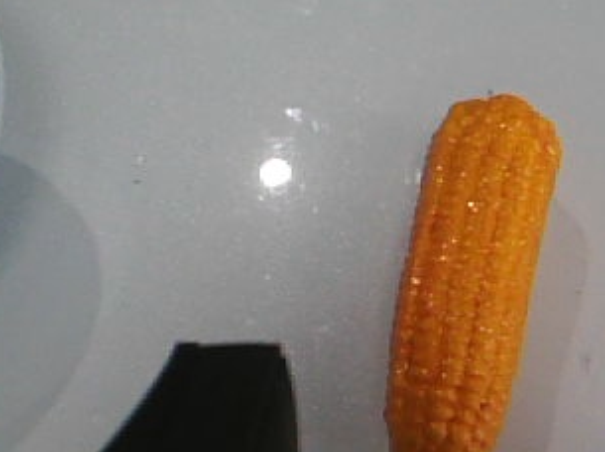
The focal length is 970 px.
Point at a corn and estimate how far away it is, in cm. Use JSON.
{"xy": [494, 153], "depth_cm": 32.4}
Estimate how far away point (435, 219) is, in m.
0.317
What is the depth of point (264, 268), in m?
0.351
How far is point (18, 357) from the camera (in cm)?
33.6
